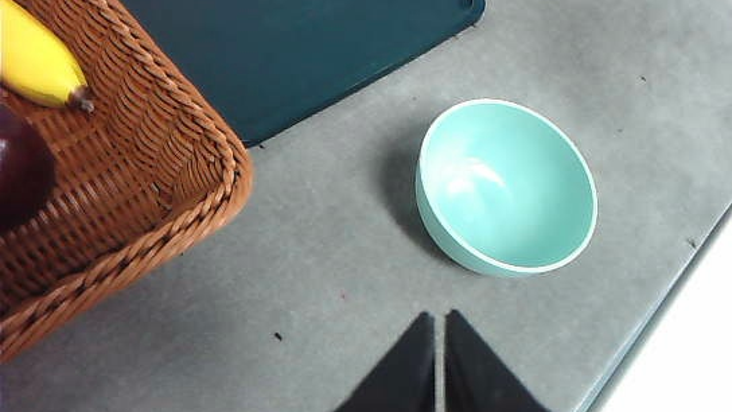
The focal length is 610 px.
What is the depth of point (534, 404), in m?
0.085
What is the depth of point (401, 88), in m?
0.456
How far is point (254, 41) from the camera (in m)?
0.424
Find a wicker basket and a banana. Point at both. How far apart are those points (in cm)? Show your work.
Wicker basket: at (154, 171), depth ≈ 34.4 cm
Banana: at (41, 67), depth ≈ 31.5 cm
Gap across the image ≈ 6.9 cm
Depth gap = 34.4 − 31.5 = 2.9 cm
Distance = √(gap across the image² + depth gap²) = √(6.9² + 2.9²) = 7.5 cm
